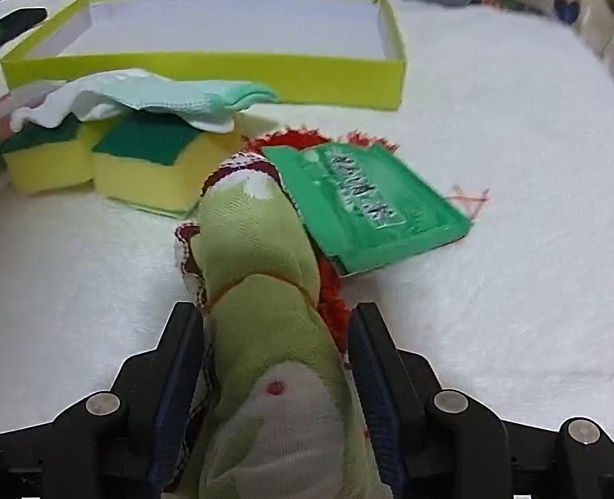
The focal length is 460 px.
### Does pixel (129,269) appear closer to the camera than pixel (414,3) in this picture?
yes

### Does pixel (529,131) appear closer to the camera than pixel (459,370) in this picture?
no

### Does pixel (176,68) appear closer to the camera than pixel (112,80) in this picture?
no

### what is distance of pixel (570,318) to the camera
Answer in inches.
6.8 in.

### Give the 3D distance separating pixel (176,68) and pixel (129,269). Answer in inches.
They're about 5.5 in apart.

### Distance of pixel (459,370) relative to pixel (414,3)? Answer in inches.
Looks like 17.2 in.

